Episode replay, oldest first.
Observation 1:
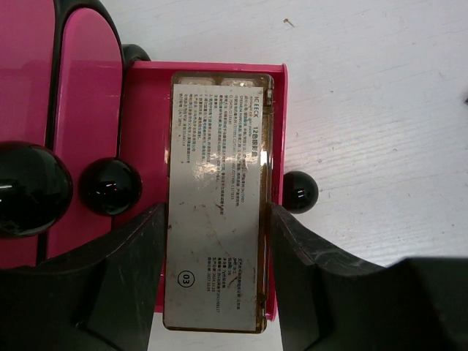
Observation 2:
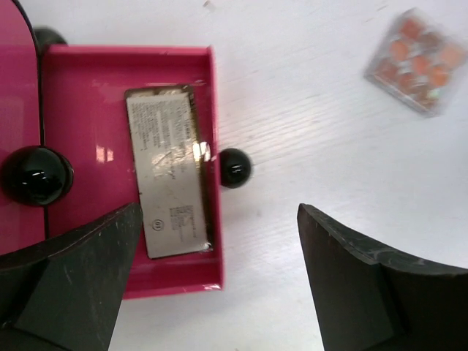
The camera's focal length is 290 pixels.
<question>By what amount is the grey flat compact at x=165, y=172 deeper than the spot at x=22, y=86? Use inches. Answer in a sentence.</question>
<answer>Along the optical axis, the grey flat compact at x=165, y=172 is offset behind the spot at x=22, y=86 by 2.6 in.</answer>
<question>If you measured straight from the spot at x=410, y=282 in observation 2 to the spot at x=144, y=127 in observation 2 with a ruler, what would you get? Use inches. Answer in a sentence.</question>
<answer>The direct distance between the spot at x=410, y=282 in observation 2 and the spot at x=144, y=127 in observation 2 works out to 7.7 in.</answer>
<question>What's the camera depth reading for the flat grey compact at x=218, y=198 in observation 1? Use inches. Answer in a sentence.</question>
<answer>The flat grey compact at x=218, y=198 in observation 1 appears at a camera distance of 5.5 in.</answer>
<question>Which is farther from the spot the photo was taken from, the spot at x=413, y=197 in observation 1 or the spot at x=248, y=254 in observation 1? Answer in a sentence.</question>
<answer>For the spot at x=413, y=197 in observation 1 versus the spot at x=248, y=254 in observation 1, the deeper object is the spot at x=413, y=197 in observation 1.</answer>
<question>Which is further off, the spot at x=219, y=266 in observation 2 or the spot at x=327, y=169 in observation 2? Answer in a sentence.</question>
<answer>Of the spot at x=219, y=266 in observation 2 and the spot at x=327, y=169 in observation 2, the one farther from the camera is the spot at x=327, y=169 in observation 2.</answer>
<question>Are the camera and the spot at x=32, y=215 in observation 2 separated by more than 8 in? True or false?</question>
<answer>false</answer>
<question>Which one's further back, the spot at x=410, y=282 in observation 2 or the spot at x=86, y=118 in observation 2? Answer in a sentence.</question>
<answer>Given the spot at x=410, y=282 in observation 2 and the spot at x=86, y=118 in observation 2, the farther one from the lens is the spot at x=86, y=118 in observation 2.</answer>
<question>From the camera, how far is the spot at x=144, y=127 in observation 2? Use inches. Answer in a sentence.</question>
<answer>The estimated depth of the spot at x=144, y=127 in observation 2 from the camera is 8.4 in.</answer>
